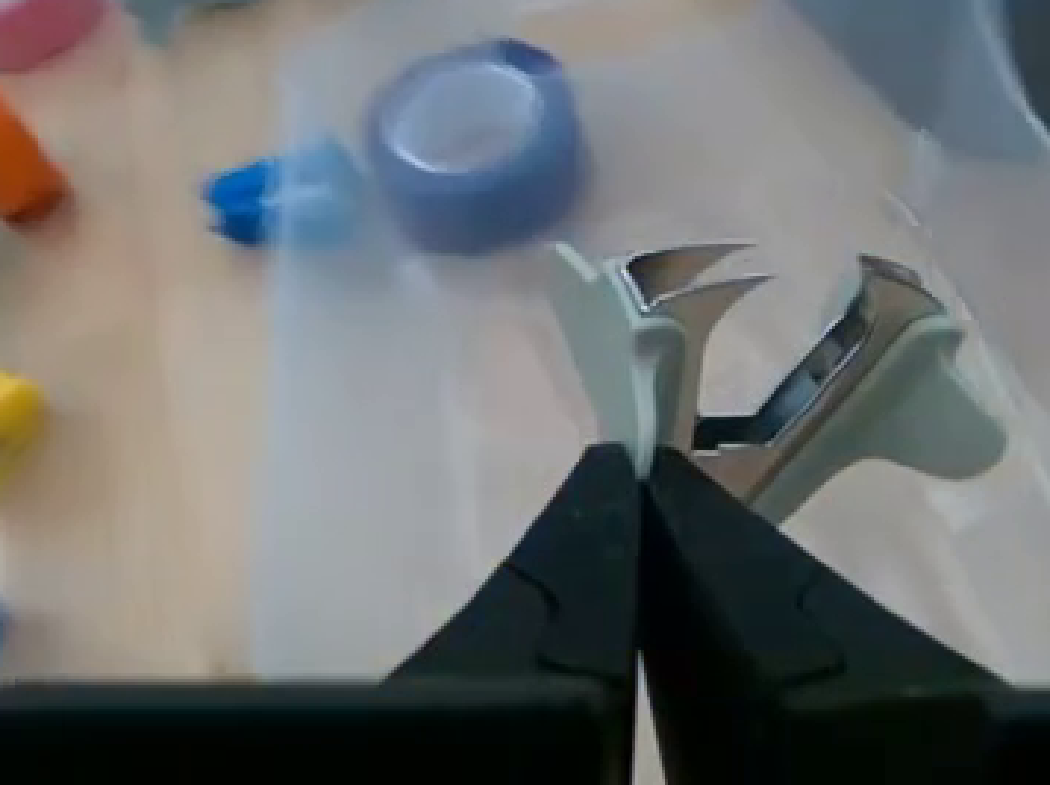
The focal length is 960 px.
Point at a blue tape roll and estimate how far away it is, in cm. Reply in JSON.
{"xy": [475, 124], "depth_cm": 26.0}
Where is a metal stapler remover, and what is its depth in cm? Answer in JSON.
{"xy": [872, 401], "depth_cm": 12.7}
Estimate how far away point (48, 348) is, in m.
0.276
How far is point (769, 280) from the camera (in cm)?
23.6
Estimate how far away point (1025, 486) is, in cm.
19.2
